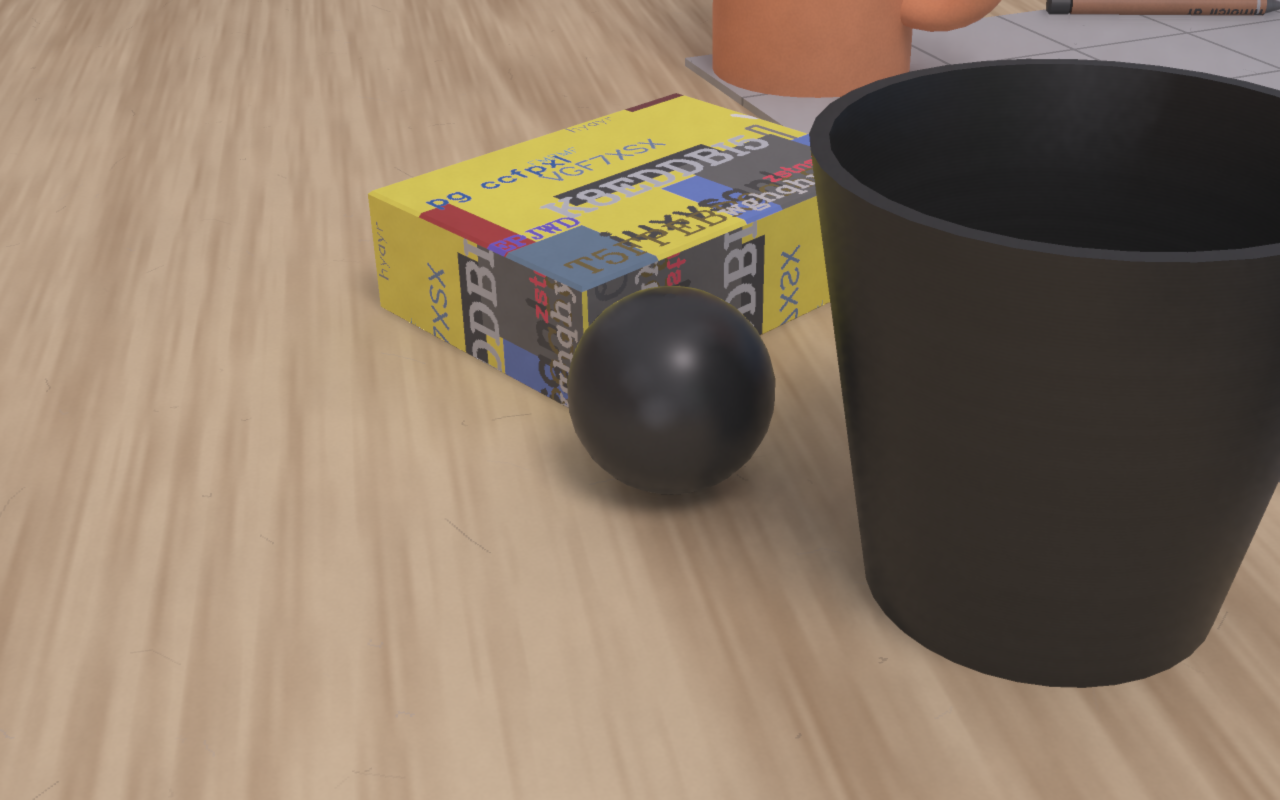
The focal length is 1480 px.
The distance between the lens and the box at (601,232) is 31.2 centimetres.
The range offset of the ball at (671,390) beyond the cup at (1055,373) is 6.2 centimetres.
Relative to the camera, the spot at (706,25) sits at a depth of 55.6 centimetres.
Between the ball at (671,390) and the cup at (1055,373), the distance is 7.9 centimetres.
